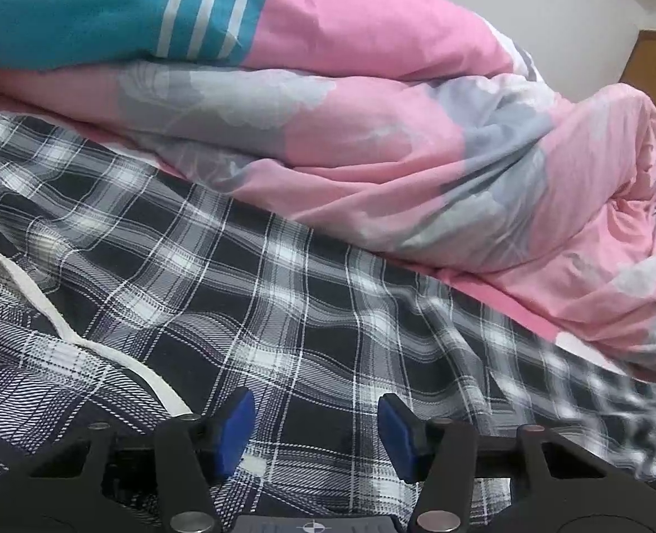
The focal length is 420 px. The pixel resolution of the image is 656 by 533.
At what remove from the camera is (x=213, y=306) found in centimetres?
20.4

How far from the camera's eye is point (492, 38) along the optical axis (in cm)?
46.1

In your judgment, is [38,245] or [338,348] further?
[338,348]

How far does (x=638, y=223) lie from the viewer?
1.533ft

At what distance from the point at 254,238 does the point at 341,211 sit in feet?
0.234

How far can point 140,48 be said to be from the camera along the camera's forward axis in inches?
11.17

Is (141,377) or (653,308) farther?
(653,308)

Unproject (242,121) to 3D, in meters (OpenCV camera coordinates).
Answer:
(-0.067, -0.116, 0.313)

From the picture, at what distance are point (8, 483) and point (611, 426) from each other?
38.3 centimetres

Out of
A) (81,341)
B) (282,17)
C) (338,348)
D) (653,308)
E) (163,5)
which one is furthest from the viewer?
(653,308)

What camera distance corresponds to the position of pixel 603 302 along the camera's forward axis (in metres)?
0.391

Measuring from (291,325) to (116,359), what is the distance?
0.102 meters

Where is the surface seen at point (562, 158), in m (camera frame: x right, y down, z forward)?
(0.234, -0.112, 0.360)

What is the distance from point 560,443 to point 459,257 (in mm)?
288

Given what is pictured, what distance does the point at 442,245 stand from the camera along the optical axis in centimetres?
34.2

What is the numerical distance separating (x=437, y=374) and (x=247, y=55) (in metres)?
0.281

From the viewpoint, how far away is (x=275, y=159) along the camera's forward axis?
1.095 feet

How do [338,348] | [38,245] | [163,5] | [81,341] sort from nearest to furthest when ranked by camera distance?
1. [81,341]
2. [38,245]
3. [338,348]
4. [163,5]

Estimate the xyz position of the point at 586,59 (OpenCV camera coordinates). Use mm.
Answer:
(1623, -1341, 2018)

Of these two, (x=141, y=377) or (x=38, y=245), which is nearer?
(x=141, y=377)

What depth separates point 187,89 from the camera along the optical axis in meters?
0.300

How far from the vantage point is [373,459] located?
16.1 cm

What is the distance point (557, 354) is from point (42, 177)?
1.443 ft
